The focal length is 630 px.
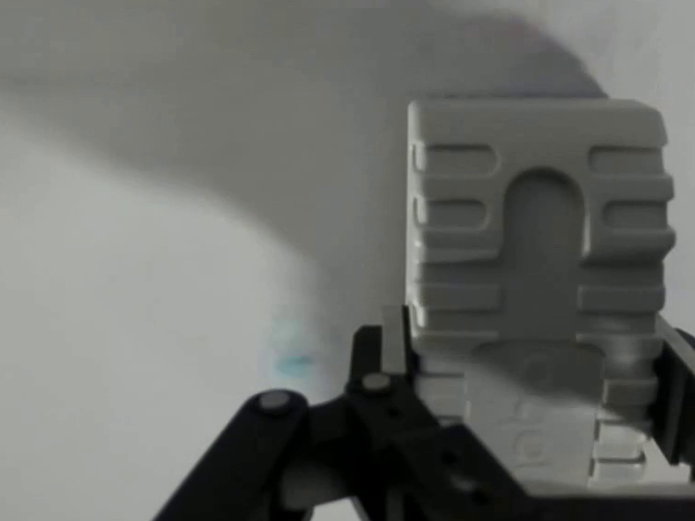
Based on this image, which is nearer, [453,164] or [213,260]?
[453,164]

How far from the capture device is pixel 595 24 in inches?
6.26

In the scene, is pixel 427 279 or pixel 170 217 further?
pixel 170 217

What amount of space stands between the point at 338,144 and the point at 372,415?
0.293ft

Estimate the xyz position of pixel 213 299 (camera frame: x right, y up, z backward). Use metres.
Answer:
(-0.041, -0.012, -0.199)

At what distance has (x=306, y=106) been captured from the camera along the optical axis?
6.89 inches

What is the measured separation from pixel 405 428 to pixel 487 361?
4.0 centimetres

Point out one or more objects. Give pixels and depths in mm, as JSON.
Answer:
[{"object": "grey rectangular plastic eraser", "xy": [541, 248], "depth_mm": 135}]

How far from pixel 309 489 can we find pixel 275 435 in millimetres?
13

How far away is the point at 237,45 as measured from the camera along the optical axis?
17.1 centimetres

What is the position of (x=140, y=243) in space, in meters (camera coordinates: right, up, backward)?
(-0.061, 0.005, -0.195)

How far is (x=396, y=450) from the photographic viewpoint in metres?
0.096

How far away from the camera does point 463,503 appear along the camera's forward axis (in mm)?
84

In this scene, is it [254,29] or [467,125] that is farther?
[254,29]

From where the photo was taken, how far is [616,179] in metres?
0.130

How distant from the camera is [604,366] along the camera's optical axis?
0.138 meters

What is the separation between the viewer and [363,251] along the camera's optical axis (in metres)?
0.188

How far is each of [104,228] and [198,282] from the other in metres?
0.031
